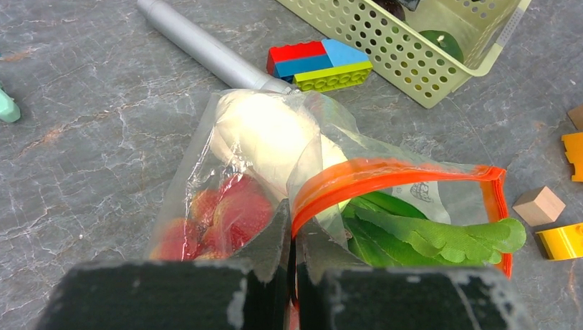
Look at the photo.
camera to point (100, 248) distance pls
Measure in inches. around 10.5in
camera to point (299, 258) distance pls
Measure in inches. around 3.3in
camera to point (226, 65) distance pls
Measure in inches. around 12.7in
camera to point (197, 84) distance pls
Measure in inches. around 13.5in
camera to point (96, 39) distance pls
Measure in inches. around 13.5in
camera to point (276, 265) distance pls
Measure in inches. around 2.9in
